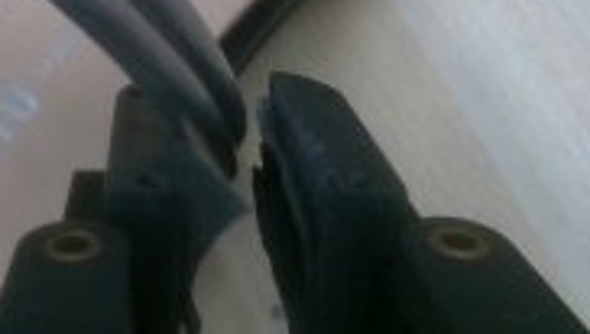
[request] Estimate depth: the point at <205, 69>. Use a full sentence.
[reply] The camera is separated from the point at <205, 69> by 8.9 centimetres.
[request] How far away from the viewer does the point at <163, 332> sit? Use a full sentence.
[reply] The camera sees the point at <163, 332> at a depth of 7.8 centimetres.
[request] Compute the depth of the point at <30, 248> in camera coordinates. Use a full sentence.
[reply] From the lens, the point at <30, 248> is about 6.9 centimetres away.
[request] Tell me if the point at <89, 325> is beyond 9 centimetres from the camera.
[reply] nope
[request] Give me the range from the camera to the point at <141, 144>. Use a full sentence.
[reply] From the lens, the point at <141, 144> is about 8.5 centimetres away.
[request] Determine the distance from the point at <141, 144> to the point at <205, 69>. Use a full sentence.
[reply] A string stretched from the point at <141, 144> to the point at <205, 69> would measure 1.3 centimetres.
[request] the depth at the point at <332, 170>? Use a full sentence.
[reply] Measured from the camera, the point at <332, 170> is 8.1 centimetres away.
